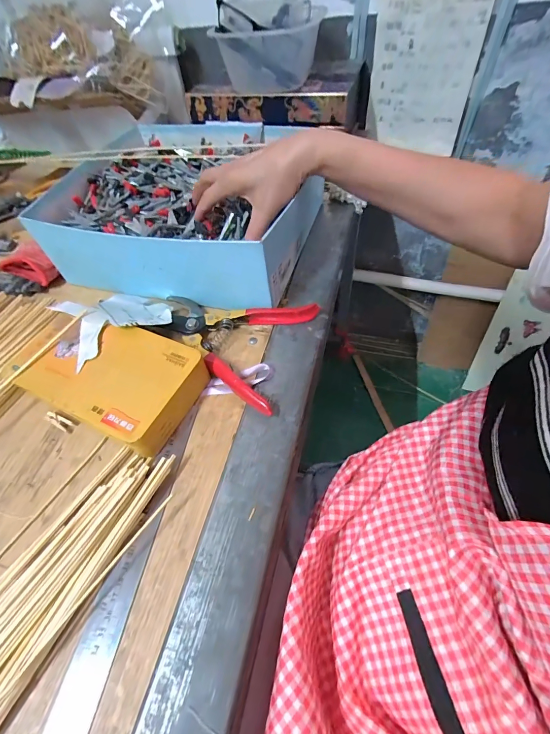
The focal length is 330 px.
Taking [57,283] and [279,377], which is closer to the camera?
[279,377]

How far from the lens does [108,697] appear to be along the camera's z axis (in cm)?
21.3

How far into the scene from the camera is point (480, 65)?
591 millimetres

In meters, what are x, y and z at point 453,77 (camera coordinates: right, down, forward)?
(0.330, -0.535, 0.612)

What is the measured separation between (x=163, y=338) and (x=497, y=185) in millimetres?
354

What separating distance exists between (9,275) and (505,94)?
2.930 ft

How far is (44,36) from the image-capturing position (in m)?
0.574

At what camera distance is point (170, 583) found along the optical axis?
247mm

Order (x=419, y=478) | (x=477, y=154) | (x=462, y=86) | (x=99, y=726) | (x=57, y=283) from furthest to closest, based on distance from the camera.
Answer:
(x=477, y=154) → (x=462, y=86) → (x=57, y=283) → (x=419, y=478) → (x=99, y=726)

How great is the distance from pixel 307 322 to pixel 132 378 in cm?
19.4

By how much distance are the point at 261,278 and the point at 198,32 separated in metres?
0.647

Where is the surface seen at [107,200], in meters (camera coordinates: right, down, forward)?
(-0.211, -0.210, 0.417)

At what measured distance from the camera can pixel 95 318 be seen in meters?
0.360

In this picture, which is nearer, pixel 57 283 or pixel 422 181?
pixel 422 181

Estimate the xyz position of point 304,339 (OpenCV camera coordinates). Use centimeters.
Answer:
(3.2, -3.1, 36.8)

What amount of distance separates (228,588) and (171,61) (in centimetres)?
90.4

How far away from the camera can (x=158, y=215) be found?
42.0 cm

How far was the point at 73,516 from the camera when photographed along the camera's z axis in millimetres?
271

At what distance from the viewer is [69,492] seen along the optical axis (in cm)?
29.1

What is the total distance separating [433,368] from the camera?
3.525ft

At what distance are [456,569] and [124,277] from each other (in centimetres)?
43.9

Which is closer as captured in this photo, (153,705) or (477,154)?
(153,705)

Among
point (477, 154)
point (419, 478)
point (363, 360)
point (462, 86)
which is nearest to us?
point (419, 478)
